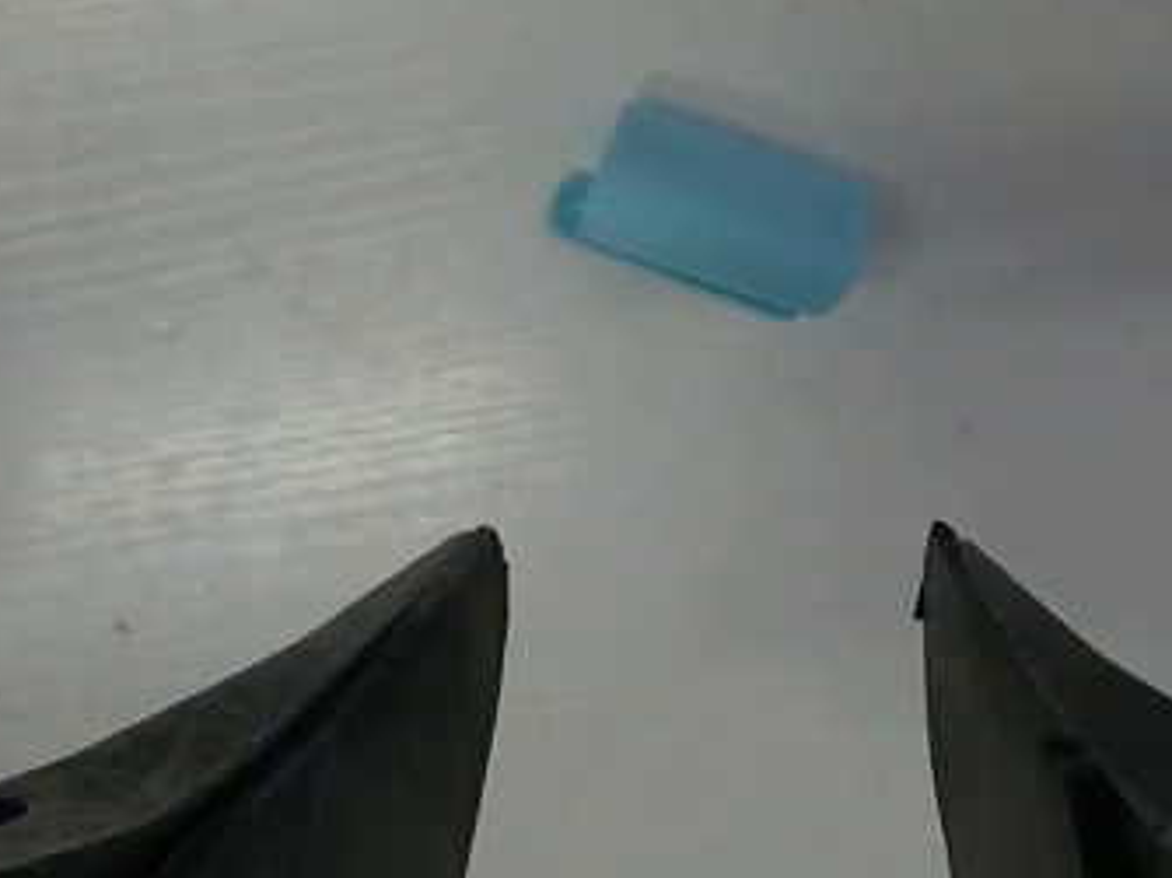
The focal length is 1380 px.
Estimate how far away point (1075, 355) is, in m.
0.219
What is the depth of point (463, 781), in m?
0.130
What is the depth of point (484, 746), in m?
0.140
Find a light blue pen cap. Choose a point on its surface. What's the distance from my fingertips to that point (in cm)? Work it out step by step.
Where the fingertips would meet: at (706, 570), depth ~ 14.9 cm
Light blue pen cap: at (694, 197), depth ~ 19.3 cm
Forward = object depth - fingertip depth = 19.3 - 14.9 = 4.4 cm
Right of the fingertips ~ -0.3 cm
Down from the fingertips ~ -4.7 cm
Total distance = sqrt(forward**2 + right**2 + down**2) = sqrt(4.4**2 + (-0.3)**2 + (-4.7)**2) = 6.4 cm
